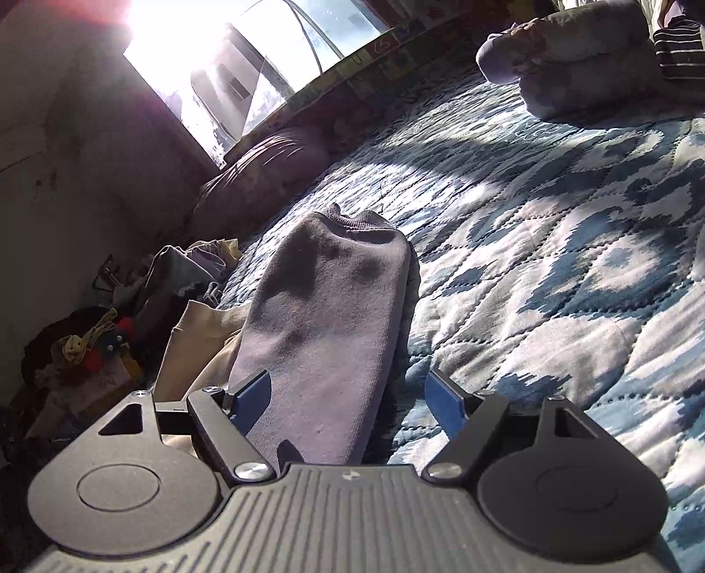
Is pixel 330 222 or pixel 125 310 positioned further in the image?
pixel 125 310

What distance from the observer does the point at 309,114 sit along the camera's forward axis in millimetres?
1519

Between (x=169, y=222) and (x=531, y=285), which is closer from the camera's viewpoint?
(x=531, y=285)

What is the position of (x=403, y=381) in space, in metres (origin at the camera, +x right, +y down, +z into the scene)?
(0.026, 0.041, 0.157)

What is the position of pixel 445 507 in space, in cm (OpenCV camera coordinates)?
(1.6, 3.6, 4.6)

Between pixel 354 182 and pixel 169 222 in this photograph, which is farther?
pixel 169 222

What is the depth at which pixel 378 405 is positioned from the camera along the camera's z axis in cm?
15.0

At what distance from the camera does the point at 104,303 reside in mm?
1420

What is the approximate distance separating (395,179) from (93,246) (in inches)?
83.36

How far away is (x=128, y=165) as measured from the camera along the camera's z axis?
70.54 inches

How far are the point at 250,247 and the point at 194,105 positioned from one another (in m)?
1.303

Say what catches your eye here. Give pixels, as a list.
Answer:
- beige cloth (198, 343)

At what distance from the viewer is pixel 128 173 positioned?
5.966 ft

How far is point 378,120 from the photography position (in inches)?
57.33

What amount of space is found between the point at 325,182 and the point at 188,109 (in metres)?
1.302

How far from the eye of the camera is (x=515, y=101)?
15.96 inches

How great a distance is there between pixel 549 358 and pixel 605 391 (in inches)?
1.14

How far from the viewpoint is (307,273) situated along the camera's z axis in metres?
0.233
